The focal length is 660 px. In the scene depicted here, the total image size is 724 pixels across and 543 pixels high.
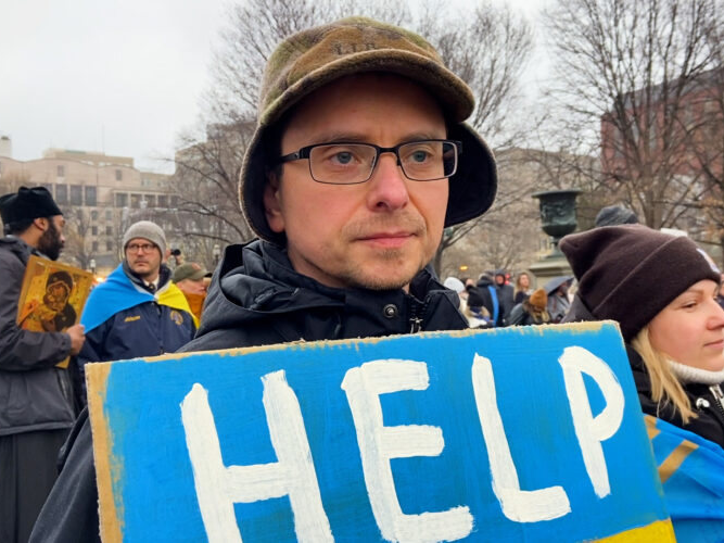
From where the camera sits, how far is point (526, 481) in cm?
112

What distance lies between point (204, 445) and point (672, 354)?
1.83 m

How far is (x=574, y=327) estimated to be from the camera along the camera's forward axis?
1302 millimetres

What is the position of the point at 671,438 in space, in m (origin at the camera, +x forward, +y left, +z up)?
(1.93, -0.92, -0.50)

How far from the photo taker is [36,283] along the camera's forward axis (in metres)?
3.76

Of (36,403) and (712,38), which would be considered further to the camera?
(712,38)

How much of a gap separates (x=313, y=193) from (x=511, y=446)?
0.65m

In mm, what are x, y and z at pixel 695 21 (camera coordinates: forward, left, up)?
(23614, -12143, 9120)

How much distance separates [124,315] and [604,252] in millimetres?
3305

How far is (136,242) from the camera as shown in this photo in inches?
202

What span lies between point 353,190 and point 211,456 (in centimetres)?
62

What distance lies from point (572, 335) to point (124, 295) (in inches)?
153

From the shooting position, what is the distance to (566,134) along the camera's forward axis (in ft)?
82.9

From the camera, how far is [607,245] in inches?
98.1

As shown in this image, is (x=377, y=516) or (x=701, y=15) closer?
(x=377, y=516)

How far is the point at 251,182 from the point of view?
1545 millimetres

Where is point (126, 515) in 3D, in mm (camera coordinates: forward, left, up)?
(939, 329, -341)

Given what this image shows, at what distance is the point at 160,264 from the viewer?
17.2 feet

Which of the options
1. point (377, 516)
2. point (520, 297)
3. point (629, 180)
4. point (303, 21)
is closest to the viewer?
point (377, 516)

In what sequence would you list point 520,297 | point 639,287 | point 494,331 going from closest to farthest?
1. point 494,331
2. point 639,287
3. point 520,297

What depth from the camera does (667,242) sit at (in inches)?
91.0

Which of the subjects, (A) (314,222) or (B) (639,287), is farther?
(B) (639,287)

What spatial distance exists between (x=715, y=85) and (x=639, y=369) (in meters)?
26.5
